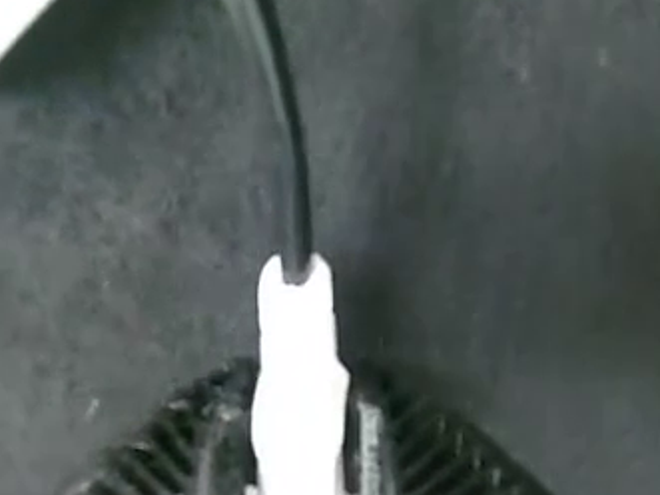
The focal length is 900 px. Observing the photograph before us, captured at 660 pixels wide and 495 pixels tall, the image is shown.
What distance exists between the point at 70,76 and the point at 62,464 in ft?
0.210

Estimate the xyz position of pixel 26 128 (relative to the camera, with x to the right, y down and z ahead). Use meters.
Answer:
(-0.037, -0.015, 0.113)

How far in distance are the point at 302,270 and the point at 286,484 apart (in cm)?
2.8

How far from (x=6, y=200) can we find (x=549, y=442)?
83 millimetres

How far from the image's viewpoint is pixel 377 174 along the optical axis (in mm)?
112

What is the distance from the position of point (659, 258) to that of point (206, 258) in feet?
0.193

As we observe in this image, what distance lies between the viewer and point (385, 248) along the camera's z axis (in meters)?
0.118

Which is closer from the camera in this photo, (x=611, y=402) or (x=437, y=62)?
(x=437, y=62)

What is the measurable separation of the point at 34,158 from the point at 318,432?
50 millimetres

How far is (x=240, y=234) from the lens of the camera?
0.388 ft

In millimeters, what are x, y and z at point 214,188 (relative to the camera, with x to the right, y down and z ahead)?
(-15, -7, 115)

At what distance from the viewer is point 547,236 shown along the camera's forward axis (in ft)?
0.376

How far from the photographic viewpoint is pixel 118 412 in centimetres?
13.6

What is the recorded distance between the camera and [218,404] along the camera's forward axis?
0.116 metres

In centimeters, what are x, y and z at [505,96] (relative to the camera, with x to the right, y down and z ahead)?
(2.1, -1.8, 10.6)

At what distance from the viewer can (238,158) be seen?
11.3 centimetres

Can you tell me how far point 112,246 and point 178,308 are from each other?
1.2 centimetres

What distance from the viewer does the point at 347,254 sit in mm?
118

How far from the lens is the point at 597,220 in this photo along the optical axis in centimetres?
11.3
